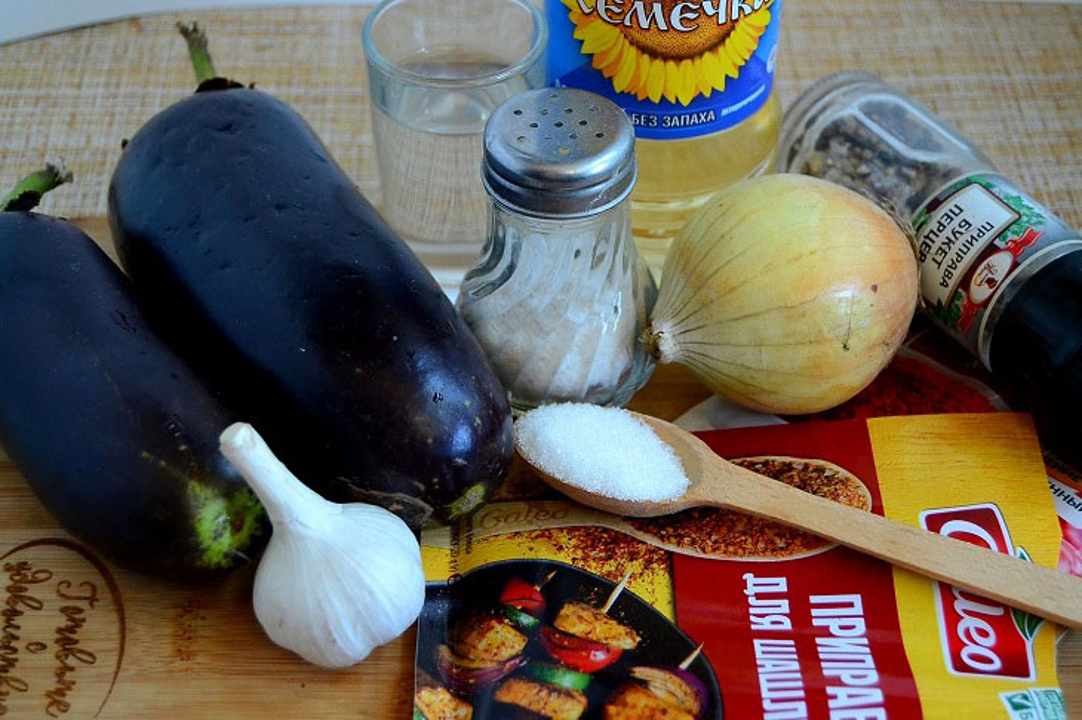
**Pixel [771, 452] — depth? No need to be exact. Say it as you would aloud.**
fifty-three centimetres

**What's the distance to the onion from the camera position? No need to be exact. Say it as you would aloud.**
fifty-one centimetres

**If I drew a straight line from the dark purple eggplant at [304, 307] to the onion at [786, 294], how long would it be? No need to be exact. Say it as you would aloud.**
fourteen centimetres

**What's the range from the camera to the dark purple eggplant at [304, 307]? No need to be exact. Say it as you would aloud.**
forty-eight centimetres

**Compute the depth of pixel [815, 368] in camera coordinates. No need to be exact. Say it as you would aloud.**
fifty-one centimetres

**Q: distance between the glass salt shaker at [559, 254] and the perforated shaker lid at [559, 153]? No need to be exact. Say it as you would aloud.**
four centimetres

